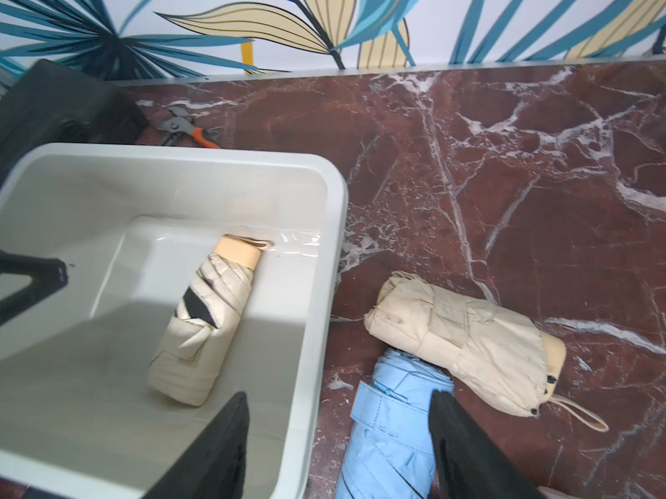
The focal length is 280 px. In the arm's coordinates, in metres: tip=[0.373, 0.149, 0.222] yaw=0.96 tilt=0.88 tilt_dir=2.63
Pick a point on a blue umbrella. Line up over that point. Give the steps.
Blue umbrella: at (388, 431)
Spot straight below the gripper: (364, 387)
Gap right in the picture ≈ 0.020 m
Gap up in the picture ≈ -0.031 m
Picture right, in the arm's axes = (cos(yaw), sin(yaw)) = (cos(0.96), sin(0.96)) = (0.574, 0.819)
Picture up, in the arm's axes = (-sin(yaw), cos(yaw)) = (-0.819, 0.574)
Move = gap right * picture right + gap up * picture up = 0.020 * (0.574, 0.819) + (-0.031) * (-0.819, 0.574) = (0.037, -0.001) m
Target = tip + move = (0.373, 0.149) + (0.037, -0.001) = (0.410, 0.148) m
Length of the move = sqrt(0.037^2 + (-0.001)^2) = 0.037 m
Lined up already (within 0.02 m)? 0.037 >= 0.02, so no
